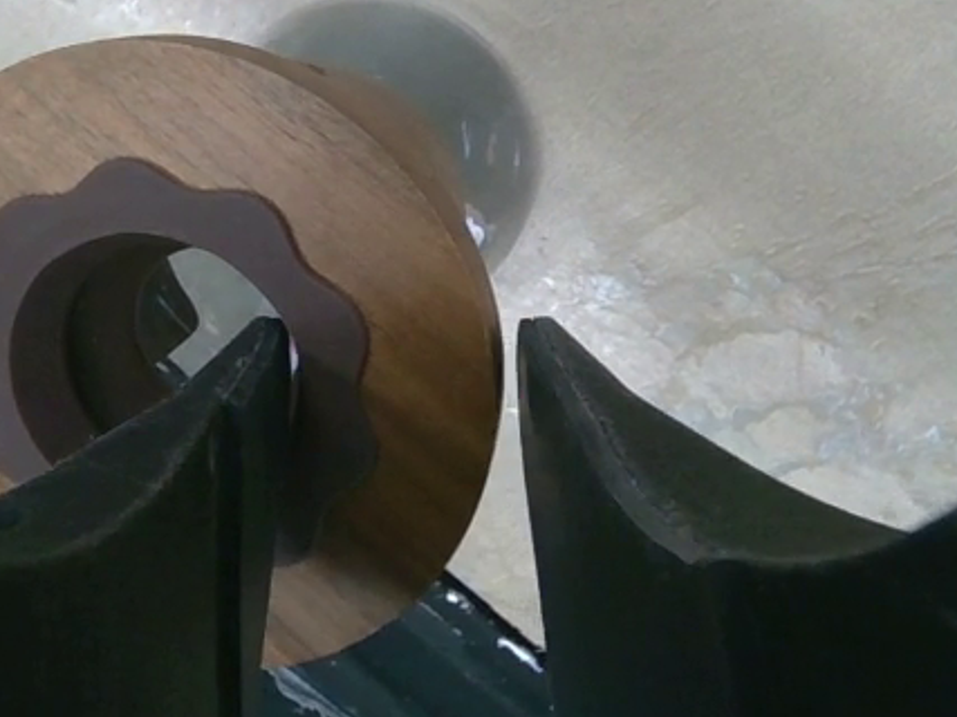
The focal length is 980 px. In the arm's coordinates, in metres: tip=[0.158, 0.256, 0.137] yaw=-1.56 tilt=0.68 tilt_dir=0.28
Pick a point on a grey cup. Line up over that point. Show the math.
Grey cup: pixel (444, 97)
Going straight down, the gripper lands at: (402, 334)
Offset right in the image ~ -0.017 m, after correcting for the viewing angle (in raw pixels, the point is right of the landing spot)
Offset up in the image ~ 0.022 m
Image right, in the arm's axes = (cos(yaw), sin(yaw)) = (cos(-1.56), sin(-1.56)) = (0.011, -1.000)
Image up, in the arm's axes = (-sin(yaw), cos(yaw)) = (1.000, 0.011)
Move = offset right * image right + offset up * image up = -0.017 * (0.011, -1.000) + 0.022 * (1.000, 0.011) = (0.022, 0.017) m
New position = tip + move = (0.158, 0.256) + (0.022, 0.017) = (0.180, 0.273) m
Distance to move = sqrt(0.022**2 + 0.017**2) = 0.028 m
Lined up before moving (within 0.02 m)? 0.028 >= 0.02, so no
